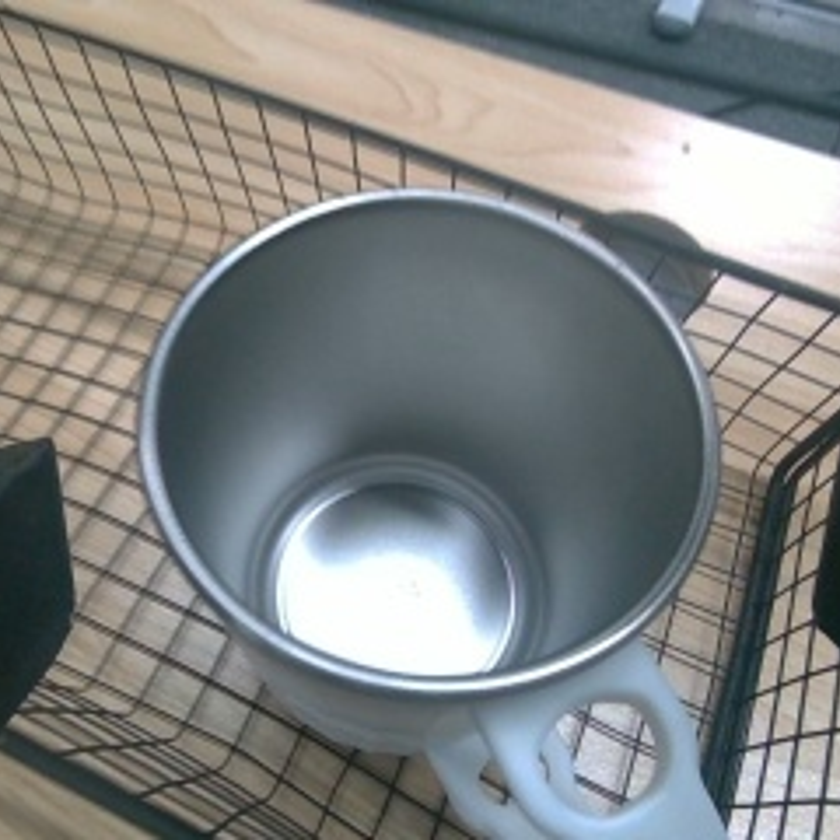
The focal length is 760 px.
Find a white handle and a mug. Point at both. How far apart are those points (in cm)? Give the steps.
White handle: at (516, 743), depth ≈ 10.0 cm
Mug: at (428, 449), depth ≈ 20.0 cm
Gap across the image ≈ 3.5 cm
Depth gap = 20.0 - 10.0 = 10.0 cm
Distance = sqrt(gap across the image^2 + depth gap^2) = sqrt(3.5^2 + 10.0^2) = 10.6 cm
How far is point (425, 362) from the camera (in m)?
0.174
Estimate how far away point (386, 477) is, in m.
0.211
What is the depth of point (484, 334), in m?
0.162
